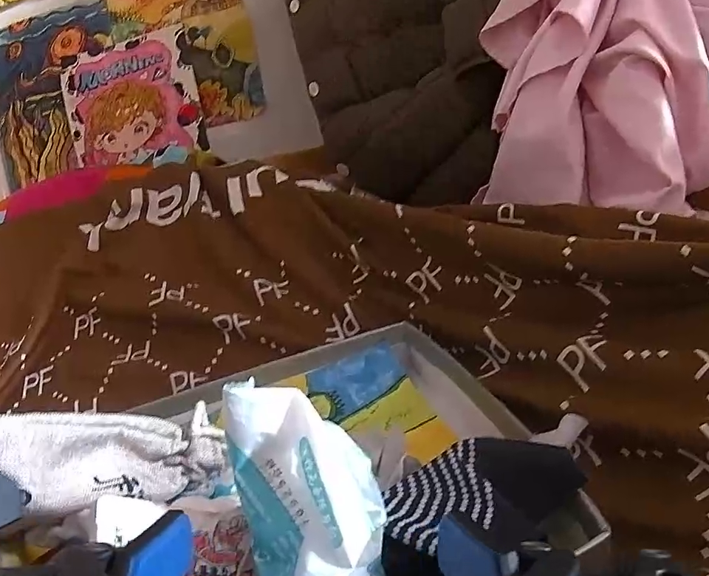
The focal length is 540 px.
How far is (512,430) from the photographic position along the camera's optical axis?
0.812 feet

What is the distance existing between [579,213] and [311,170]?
0.686 metres

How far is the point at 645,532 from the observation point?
187 mm

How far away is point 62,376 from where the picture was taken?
0.434 m

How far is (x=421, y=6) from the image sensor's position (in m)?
0.617

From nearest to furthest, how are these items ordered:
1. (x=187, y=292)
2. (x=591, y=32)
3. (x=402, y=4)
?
(x=591, y=32)
(x=187, y=292)
(x=402, y=4)

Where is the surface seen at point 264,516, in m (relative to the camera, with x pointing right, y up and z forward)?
(-0.028, -0.071, 0.158)

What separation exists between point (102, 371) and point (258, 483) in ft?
1.082

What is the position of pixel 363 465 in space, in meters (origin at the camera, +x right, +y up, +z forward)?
(0.003, -0.055, 0.166)

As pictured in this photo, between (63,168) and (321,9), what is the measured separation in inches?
22.80

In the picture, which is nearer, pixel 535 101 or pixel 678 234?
pixel 678 234

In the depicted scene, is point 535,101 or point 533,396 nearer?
point 533,396

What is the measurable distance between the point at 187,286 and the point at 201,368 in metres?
0.092

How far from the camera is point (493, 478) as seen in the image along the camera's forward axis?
20.0 cm

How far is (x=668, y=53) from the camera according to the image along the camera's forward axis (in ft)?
1.046

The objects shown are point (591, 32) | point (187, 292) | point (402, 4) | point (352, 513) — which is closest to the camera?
point (352, 513)

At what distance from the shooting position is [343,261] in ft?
1.567

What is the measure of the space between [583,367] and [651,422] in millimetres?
60

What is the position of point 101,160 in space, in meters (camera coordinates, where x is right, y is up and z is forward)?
(-0.471, 0.260, 0.951)

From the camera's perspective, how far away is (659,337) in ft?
0.802

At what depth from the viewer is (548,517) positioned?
182 mm

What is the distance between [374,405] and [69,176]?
552 mm

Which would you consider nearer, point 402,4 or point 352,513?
point 352,513
